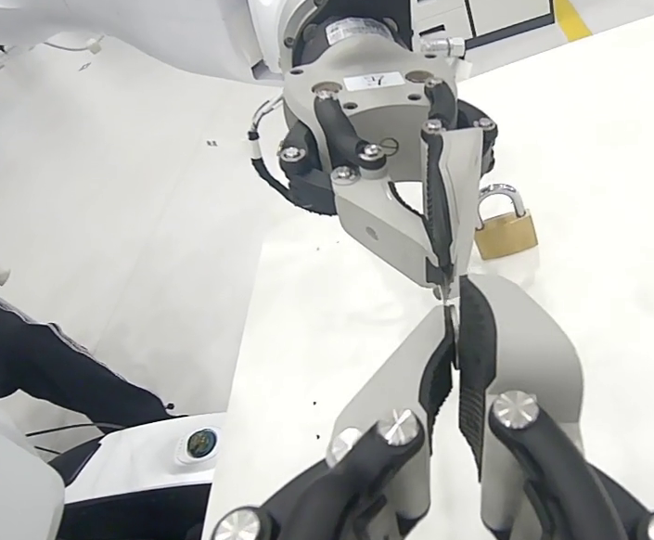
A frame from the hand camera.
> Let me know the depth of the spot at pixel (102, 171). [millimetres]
Estimated at 2963 mm.
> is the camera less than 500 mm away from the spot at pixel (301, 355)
Yep.
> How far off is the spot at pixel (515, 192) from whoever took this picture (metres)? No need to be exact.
Maybe 0.29 m.
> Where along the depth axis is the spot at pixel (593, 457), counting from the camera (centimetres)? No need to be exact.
The camera is 20 cm from the spot at pixel (593, 457).
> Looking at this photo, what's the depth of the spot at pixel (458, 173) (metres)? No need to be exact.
Somewhere near 0.14 m.
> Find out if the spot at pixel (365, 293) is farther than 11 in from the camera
Yep.
